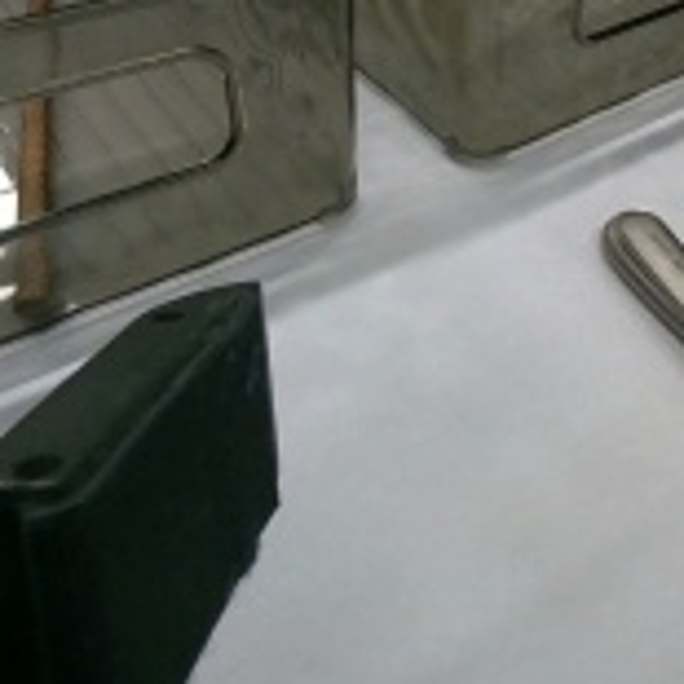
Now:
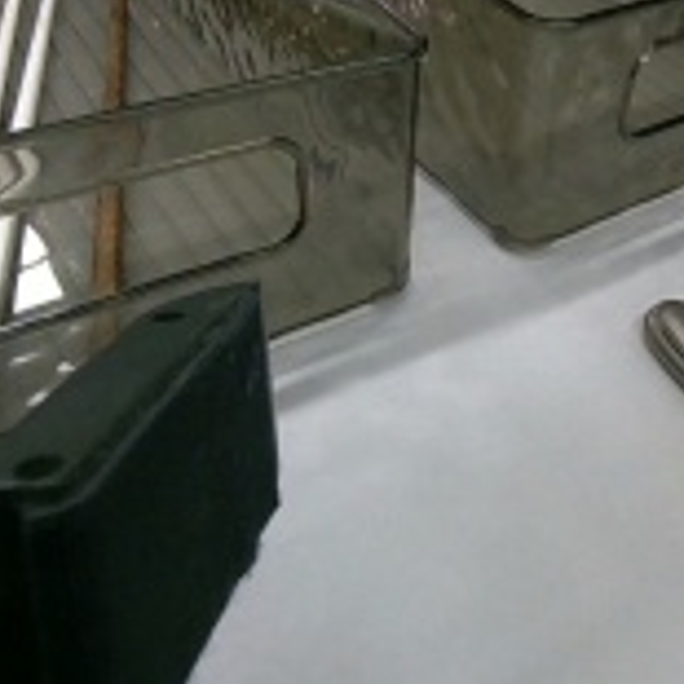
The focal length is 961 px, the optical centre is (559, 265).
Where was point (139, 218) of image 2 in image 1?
[65, 136]
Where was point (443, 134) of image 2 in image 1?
[388, 42]
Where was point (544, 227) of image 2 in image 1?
[498, 138]
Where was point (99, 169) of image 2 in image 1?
[13, 82]
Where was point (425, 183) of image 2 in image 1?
[372, 94]
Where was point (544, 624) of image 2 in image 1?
[501, 546]
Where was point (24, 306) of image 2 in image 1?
out of view
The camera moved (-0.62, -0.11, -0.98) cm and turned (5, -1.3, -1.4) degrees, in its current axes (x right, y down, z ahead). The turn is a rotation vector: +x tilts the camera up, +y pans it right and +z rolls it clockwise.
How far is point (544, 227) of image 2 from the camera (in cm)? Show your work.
Match in image 1: (498, 138)
Lens distortion: small
Corrected for the turn = (498, 138) rotated by (-5, 1.3, 1.4) degrees = (522, 221)
Shift in x = 522 - 544 = -22 px
Pixels from centre = 522 - 559 = -37 px
Depth = (focal length · move right - pixels from centre · move ahead) / shift = (961 · (-0.62) - (-37) · (-0.98)) / (-22) = (-595.82 - 36.26) / (-22) = -632.08 / (-22) = 28.7 cm
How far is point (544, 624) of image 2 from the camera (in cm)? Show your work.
Match in image 1: (501, 546)
Lens distortion: small
Corrected for the turn = (501, 546) rotated by (-5, 1.3, 1.4) degrees = (513, 638)
Shift in x = 513 - 544 = -31 px
Pixels from centre = 513 - 559 = -46 px
Depth = (focal length · move right - pixels from centre · move ahead) / shift = (961 · (-0.62) - (-46) · (-0.98)) / (-31) = (-595.82 - 45.08) / (-31) = -640.9 / (-31) = 20.7 cm
